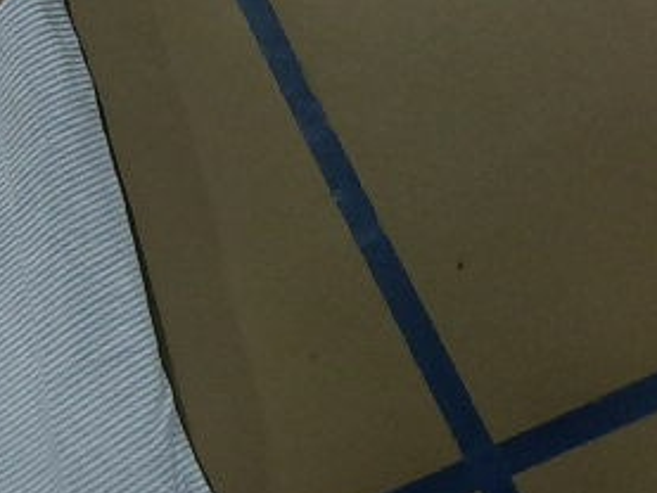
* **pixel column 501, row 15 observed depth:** 14 in.
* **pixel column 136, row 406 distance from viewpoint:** 14 in.
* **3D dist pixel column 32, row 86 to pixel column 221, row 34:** 3 in.
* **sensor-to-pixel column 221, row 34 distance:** 15 in.
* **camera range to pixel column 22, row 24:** 14 in.
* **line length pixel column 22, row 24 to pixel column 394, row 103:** 5 in.
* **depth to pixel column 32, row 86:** 14 in.
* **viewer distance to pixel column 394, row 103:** 14 in.
